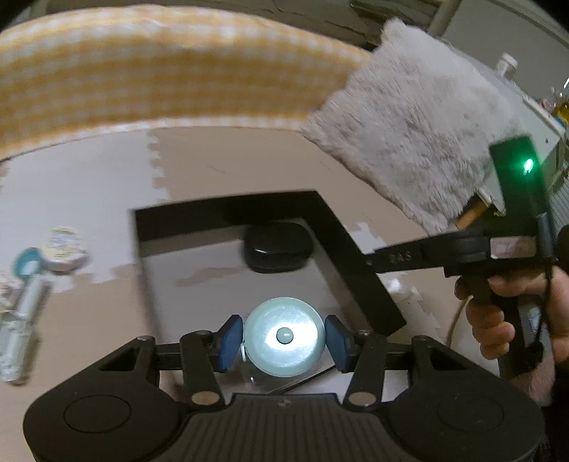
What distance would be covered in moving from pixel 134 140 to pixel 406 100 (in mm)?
480

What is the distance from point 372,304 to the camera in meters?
0.248

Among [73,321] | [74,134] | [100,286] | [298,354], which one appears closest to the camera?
[298,354]

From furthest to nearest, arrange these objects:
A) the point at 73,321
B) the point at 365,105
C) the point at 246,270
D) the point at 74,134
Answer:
the point at 365,105 > the point at 74,134 > the point at 246,270 > the point at 73,321

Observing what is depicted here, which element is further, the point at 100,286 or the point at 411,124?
the point at 411,124

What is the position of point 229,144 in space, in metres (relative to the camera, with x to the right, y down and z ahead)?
(-0.094, -0.200, 0.427)

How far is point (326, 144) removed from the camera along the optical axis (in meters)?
0.505

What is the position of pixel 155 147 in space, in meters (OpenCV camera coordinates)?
(-0.206, -0.180, 0.364)

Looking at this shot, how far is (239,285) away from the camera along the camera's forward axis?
0.267m

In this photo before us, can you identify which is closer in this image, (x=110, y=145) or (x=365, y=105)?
(x=110, y=145)

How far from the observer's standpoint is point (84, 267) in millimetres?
218

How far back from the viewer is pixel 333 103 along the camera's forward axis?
1.557 ft

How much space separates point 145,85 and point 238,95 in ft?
0.566

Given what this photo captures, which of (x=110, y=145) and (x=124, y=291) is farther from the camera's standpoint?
(x=110, y=145)

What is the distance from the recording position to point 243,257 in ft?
0.948

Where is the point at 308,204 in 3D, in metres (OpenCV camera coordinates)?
(0.029, -0.062, 0.301)

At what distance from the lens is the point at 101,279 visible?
22.0cm

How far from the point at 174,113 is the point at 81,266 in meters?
0.323

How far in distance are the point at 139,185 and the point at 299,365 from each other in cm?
30.8

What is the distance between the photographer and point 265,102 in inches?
17.87

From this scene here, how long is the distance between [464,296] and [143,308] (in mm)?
274

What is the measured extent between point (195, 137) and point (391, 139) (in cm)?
34.8

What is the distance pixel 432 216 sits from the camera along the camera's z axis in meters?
0.460
